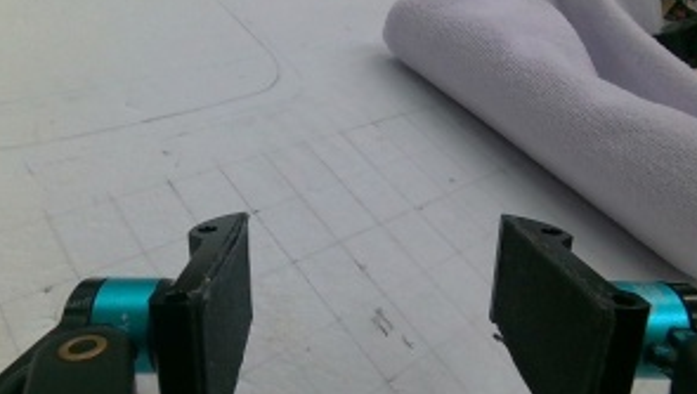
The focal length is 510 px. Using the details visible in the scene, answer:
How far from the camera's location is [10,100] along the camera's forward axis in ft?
0.583

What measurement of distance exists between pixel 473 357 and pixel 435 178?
3.27 inches

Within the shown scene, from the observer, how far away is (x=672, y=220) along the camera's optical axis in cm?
20.2

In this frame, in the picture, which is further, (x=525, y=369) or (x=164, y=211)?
(x=164, y=211)

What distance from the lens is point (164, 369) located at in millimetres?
70

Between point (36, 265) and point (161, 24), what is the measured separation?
143 millimetres

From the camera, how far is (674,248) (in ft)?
0.678

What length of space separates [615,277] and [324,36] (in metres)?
0.181

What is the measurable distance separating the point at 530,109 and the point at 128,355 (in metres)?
0.206

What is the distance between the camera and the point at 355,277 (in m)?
0.169

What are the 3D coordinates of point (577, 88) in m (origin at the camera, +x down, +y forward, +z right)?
(-0.045, 0.222, 0.096)

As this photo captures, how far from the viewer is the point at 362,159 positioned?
213 millimetres

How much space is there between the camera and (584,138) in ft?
0.716

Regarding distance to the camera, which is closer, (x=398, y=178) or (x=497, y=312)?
(x=497, y=312)

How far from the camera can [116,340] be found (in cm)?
6.6

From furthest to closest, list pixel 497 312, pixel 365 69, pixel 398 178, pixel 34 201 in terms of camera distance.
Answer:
pixel 365 69
pixel 398 178
pixel 34 201
pixel 497 312

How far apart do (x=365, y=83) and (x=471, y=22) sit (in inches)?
2.19

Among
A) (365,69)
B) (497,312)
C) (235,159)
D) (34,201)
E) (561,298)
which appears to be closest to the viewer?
(561,298)

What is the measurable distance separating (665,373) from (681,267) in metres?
0.162

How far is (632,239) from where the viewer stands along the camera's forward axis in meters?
0.231

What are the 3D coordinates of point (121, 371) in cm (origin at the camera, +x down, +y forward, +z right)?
(2.1, 6.0, -2.8)

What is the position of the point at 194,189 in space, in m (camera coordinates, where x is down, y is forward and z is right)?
(-0.002, 0.174, -0.053)

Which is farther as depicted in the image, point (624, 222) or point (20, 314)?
point (624, 222)
